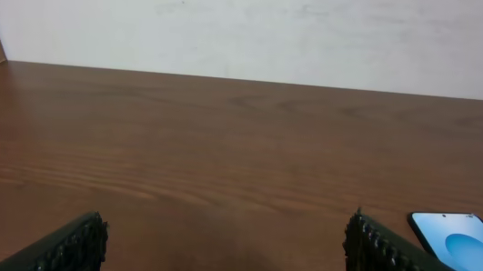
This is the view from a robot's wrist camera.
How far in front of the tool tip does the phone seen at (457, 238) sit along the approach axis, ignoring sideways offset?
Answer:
It's 0.137 meters.
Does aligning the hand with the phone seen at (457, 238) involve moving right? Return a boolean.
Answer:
True
